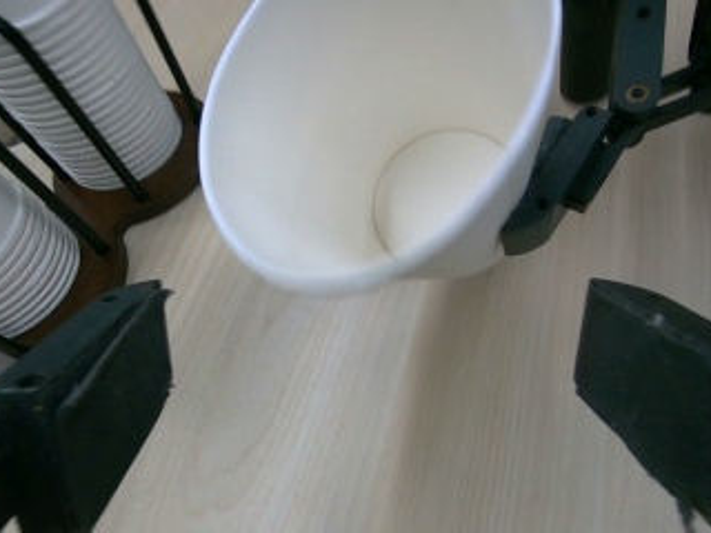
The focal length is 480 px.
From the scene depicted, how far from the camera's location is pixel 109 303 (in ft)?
0.271

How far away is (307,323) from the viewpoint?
0.743 feet

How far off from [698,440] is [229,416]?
181 millimetres

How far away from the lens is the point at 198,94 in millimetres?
330

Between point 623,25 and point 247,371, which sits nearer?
point 623,25

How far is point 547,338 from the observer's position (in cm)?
20.8

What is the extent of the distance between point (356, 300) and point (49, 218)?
0.524ft

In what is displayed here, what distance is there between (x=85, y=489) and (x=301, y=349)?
15.6 cm

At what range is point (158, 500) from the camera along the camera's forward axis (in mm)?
194

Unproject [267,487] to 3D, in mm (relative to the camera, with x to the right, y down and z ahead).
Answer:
(-35, 89, 191)

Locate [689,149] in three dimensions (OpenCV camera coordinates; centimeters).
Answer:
(16.9, -5.9, 24.9)

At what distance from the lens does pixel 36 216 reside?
0.224 meters

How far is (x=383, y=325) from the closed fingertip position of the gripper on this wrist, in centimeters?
10.9

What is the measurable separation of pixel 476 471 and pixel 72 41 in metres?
0.251

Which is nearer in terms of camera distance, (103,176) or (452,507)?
(452,507)

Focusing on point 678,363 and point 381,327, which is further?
point 381,327

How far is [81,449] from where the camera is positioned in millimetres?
64

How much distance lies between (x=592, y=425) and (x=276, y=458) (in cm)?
12.5

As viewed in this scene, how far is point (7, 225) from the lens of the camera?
8.16 inches

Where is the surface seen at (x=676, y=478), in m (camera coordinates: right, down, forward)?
(0.043, 0.029, 0.067)

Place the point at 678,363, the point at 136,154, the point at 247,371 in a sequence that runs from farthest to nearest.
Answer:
the point at 136,154
the point at 247,371
the point at 678,363

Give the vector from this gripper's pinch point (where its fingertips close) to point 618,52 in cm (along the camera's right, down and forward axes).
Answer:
(6.5, -6.5, 1.7)

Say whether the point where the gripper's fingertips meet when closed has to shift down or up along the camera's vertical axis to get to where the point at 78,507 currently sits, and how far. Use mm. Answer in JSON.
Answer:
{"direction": "down", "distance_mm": 25}

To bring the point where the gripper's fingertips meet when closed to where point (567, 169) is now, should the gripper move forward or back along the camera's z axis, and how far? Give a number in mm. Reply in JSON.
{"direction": "forward", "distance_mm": 21}

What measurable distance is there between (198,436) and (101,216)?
0.464 feet

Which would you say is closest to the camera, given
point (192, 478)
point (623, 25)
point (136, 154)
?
point (623, 25)

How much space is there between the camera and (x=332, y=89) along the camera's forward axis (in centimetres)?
16.0
